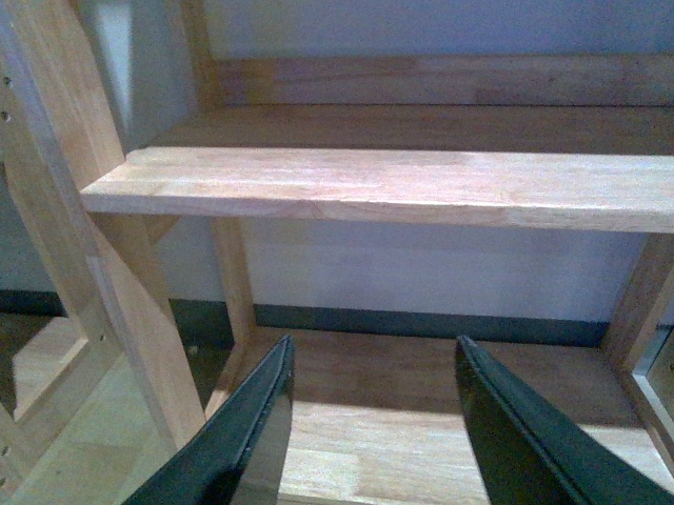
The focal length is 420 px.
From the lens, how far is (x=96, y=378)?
767mm

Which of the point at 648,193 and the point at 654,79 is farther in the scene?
the point at 654,79

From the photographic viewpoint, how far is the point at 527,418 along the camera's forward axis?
71 millimetres

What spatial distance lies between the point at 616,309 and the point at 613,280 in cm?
6.0

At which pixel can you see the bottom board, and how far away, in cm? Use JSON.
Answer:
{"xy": [421, 422], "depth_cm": 60.9}

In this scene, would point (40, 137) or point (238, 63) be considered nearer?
point (40, 137)

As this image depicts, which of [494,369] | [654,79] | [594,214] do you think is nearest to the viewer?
[494,369]

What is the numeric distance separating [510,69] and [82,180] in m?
0.443

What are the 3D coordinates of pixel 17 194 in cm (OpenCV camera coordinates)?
(-45.1, -8.9, 58.5)

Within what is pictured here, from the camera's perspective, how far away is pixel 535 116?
0.443 metres

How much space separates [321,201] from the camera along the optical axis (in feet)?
0.927

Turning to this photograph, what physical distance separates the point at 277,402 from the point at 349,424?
0.575m

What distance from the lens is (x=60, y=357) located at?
741 mm

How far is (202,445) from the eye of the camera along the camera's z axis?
0.066 meters

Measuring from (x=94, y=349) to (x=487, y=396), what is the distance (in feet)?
2.771

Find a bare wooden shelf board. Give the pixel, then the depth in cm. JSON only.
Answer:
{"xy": [400, 188], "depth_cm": 29.3}

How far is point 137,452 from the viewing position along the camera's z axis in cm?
67.3

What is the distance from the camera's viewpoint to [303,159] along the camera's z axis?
13.65 inches

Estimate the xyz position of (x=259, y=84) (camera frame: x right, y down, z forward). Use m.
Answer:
(-0.096, -0.215, 0.518)
